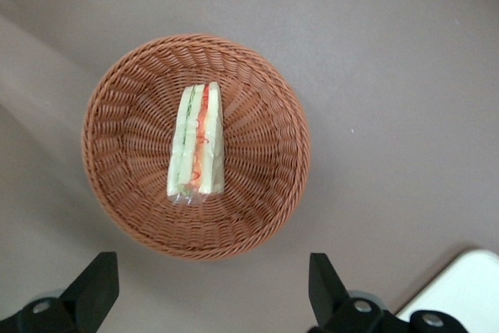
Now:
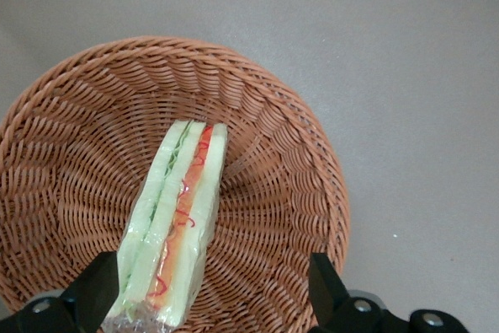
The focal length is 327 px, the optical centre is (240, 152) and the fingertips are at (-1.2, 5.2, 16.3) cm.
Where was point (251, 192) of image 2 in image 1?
[244, 122]
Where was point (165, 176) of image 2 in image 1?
[186, 120]
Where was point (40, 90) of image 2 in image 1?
[103, 88]
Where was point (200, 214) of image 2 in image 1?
[210, 135]
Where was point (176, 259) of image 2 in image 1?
[201, 161]
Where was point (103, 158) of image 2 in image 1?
[147, 123]
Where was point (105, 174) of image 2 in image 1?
[151, 133]
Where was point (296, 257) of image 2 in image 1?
[284, 157]
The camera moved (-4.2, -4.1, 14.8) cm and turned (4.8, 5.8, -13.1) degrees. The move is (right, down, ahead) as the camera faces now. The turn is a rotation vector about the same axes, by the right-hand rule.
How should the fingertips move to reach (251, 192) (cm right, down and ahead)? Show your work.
Same point in image 1: (244, 122)
Lens distortion: small
With the camera's turn undone = (244, 122) rotated by (-4.8, -5.8, 13.1) degrees = (215, 147)
Shift in y = 147 - 192 = -45 px
Pixels from centre = 147 - 152 = -5 px
Depth = (focal length * move down - pixels from centre * move ahead) / shift = (327 * (-4.1) - (-5) * 14.8) / (-45) = (-1340.7 - (-74)) / (-45) = -1266.7 / (-45) = 28.1 cm
Right of the camera = (x - centre x) * depth / focal length = (251 - 240) * 28.1 / 327 = 0.9 cm
Down from the camera = (y - centre y) * depth / focal length = (192 - 152) * 28.1 / 327 = 3.4 cm
Offset = (right, down, depth) - fingertips = (0.9, 3.4, 28.1) - (-1.2, 5.2, 16.3) = (2.1, -1.8, 11.8) cm
Between the fingers? no
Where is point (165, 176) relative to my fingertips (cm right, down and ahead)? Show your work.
Same point in image 1: (186, 120)
Lens distortion: small
With the camera's turn undone = (186, 120) rotated by (-4.8, -5.8, 13.1) degrees = (158, 132)
Shift in y = 132 - 176 = -44 px
Pixels from centre = 132 - 152 = -20 px
Depth = (focal length * move down - pixels from centre * move ahead) / shift = (327 * (-4.1) - (-20) * 14.8) / (-44) = (-1340.7 - (-296)) / (-44) = -1044.7 / (-44) = 23.7 cm
Right of the camera = (x - centre x) * depth / focal length = (165 - 240) * 23.7 / 327 = -5.4 cm
Down from the camera = (y - centre y) * depth / focal length = (176 - 152) * 23.7 / 327 = 1.7 cm
Offset = (right, down, depth) - fingertips = (-5.4, 1.7, 23.7) - (-1.2, 5.2, 16.3) = (-4.2, -3.5, 7.4) cm
Between the fingers? no
